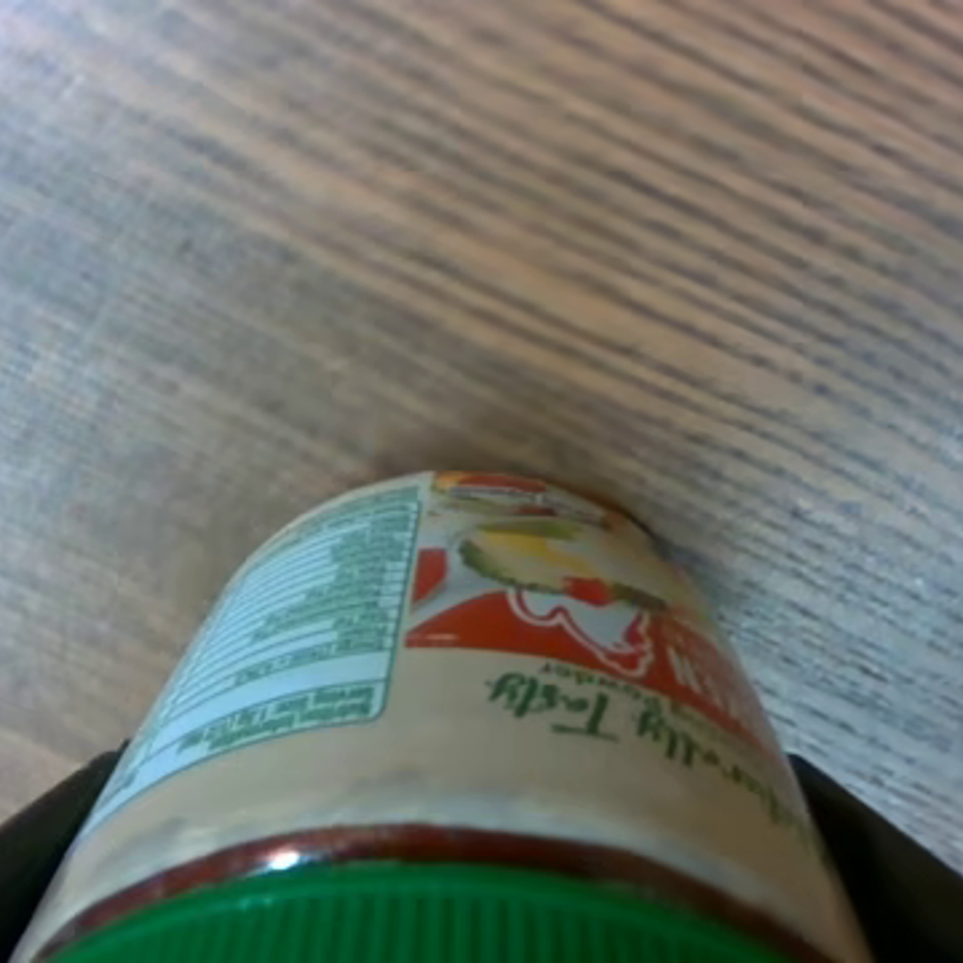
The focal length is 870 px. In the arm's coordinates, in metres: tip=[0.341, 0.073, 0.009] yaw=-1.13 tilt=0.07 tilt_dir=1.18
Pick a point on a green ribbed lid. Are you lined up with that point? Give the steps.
Green ribbed lid: at (367, 910)
Going straight down, the gripper lands at: (460, 671)
Error right in the image ~ -0.003 m
Error up in the image ~ 0.025 m, ignoring height (the point only appears below the landing spot because of the viewpoint)
Image right, in the arm's axes = (cos(yaw), sin(yaw)) = (cos(-1.13), sin(-1.13)) = (0.427, -0.904)
Image up, in the arm's axes = (-sin(yaw), cos(yaw)) = (0.904, 0.427)
Move = error right * image right + error up * image up = -0.003 * (0.427, -0.904) + 0.025 * (0.904, 0.427) = (0.021, 0.013) m
New position = tip + move = (0.341, 0.073) + (0.021, 0.013) = (0.362, 0.086) m
Length of the move = sqrt(0.021**2 + 0.013**2) = 0.025 m
Lined up (within 0.02 m)? 0.025 >= 0.02, so no
